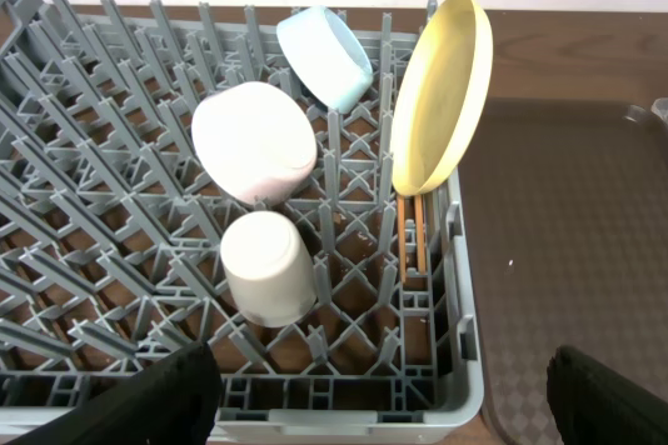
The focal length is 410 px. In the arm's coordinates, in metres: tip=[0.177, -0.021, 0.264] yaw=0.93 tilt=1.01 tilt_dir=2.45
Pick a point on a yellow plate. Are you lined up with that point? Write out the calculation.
Yellow plate: pixel (448, 74)
Spot straight below the gripper: (358, 430)
Error right in the picture ≈ 0.073 m
Error up in the picture ≈ 0.308 m
Picture right, in the arm's axes = (cos(yaw), sin(yaw)) = (cos(0.93), sin(0.93)) = (0.598, 0.802)
Picture up, in the arm's axes = (-sin(yaw), cos(yaw)) = (-0.802, 0.598)
Move = error right × picture right + error up × picture up = 0.073 × (0.598, 0.802) + 0.308 × (-0.802, 0.598) = (-0.203, 0.243) m
New position = tip + move = (0.177, -0.021) + (-0.203, 0.243) = (-0.026, 0.222) m
Distance to move = √((-0.203)² + 0.243²) = 0.317 m
Lined up (within 0.02 m)? 0.317 ≥ 0.02, so no
